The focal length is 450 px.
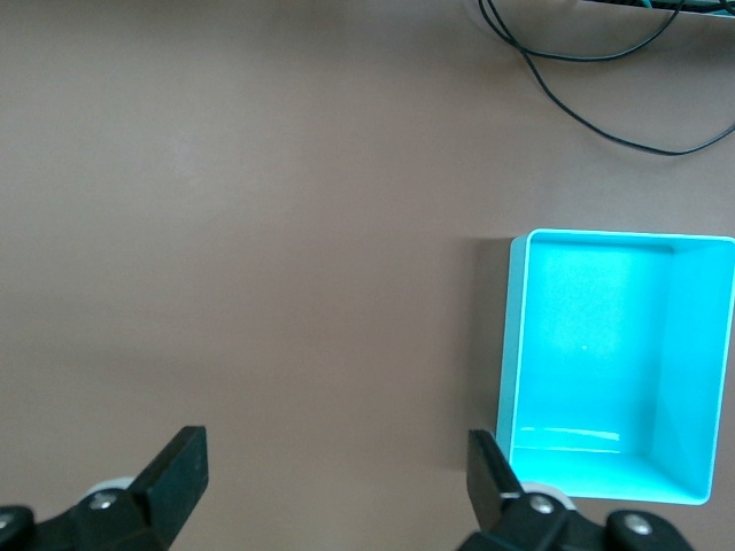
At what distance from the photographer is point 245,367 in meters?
0.63

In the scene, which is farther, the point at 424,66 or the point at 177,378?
the point at 177,378

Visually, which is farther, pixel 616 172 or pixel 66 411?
pixel 66 411

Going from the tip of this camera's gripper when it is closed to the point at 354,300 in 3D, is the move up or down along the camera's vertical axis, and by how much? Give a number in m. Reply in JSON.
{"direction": "up", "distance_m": 0.028}

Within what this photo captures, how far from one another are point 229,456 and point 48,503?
11.33 inches

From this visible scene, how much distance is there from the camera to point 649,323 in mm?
604

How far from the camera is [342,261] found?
612mm

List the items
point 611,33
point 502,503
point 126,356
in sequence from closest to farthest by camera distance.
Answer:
1. point 502,503
2. point 611,33
3. point 126,356

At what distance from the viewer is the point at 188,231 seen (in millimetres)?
616

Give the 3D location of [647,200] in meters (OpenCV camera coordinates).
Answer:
(0.371, -0.103, 0.591)

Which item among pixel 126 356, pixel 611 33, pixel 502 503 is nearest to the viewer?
pixel 502 503

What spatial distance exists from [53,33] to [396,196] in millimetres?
515

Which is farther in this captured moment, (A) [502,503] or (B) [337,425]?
(B) [337,425]

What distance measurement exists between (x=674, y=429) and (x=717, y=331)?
0.491 feet

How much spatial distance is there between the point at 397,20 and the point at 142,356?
1.911 feet

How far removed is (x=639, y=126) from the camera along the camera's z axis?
582 millimetres

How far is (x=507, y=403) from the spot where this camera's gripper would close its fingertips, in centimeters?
46.2

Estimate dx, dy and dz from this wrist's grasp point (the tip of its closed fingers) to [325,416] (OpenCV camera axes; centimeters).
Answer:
(-5.3, 13.8, 46.9)

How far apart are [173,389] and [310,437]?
0.685 ft

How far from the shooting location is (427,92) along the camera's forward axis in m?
0.59

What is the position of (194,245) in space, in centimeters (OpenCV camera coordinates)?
(-24.5, -4.5, 61.7)

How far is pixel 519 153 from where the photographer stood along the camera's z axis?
0.59 metres

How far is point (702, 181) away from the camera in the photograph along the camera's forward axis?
0.59 metres

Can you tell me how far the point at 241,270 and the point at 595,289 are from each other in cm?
48.7

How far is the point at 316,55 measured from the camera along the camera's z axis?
58.8cm

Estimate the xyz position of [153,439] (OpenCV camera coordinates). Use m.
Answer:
(-0.318, 0.237, 0.646)

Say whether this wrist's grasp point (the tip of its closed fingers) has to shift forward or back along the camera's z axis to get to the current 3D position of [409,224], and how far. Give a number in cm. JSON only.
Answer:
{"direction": "forward", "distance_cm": 44.1}
